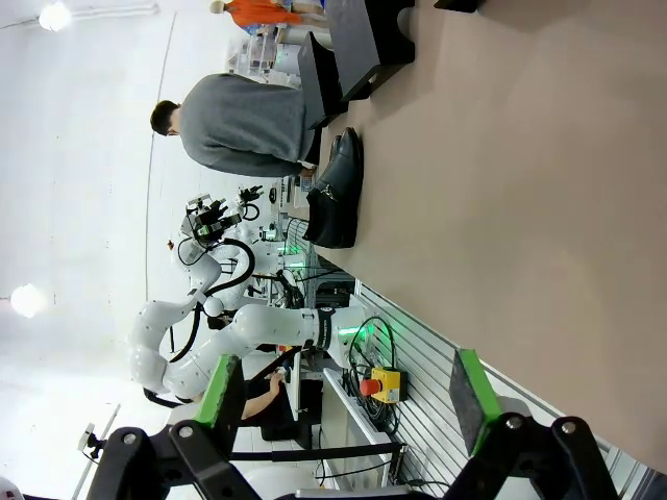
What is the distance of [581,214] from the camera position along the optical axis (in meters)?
0.254

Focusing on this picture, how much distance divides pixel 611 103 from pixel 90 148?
219.97 inches

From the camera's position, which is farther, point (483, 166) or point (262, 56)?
point (262, 56)

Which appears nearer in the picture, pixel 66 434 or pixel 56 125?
pixel 66 434

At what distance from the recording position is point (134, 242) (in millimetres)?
4511

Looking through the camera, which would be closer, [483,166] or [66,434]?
[483,166]

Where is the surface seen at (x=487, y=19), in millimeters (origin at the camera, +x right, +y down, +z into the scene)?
(179, -280, 355)

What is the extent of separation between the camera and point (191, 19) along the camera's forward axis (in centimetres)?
456.9

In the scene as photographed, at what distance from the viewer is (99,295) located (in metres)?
4.372

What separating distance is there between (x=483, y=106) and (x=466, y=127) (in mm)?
39

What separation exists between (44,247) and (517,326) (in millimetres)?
5664

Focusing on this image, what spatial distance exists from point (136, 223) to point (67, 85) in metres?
2.439

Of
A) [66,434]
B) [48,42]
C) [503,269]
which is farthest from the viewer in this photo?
[48,42]

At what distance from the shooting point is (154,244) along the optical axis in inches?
181.31

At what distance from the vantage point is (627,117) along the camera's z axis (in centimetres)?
19.9

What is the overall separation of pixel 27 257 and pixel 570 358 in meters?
5.892

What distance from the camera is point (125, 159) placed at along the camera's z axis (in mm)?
4442

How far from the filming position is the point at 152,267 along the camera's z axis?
460.2 centimetres

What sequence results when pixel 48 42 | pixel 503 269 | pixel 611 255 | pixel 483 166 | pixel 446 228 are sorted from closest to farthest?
pixel 611 255 → pixel 503 269 → pixel 483 166 → pixel 446 228 → pixel 48 42

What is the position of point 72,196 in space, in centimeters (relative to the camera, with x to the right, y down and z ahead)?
(-357.5, -84.2, 424.0)

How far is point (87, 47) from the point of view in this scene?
13.539 feet

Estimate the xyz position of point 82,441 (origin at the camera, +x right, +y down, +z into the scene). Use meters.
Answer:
(-0.480, 0.350, 0.546)

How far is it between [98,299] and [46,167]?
2.051 metres
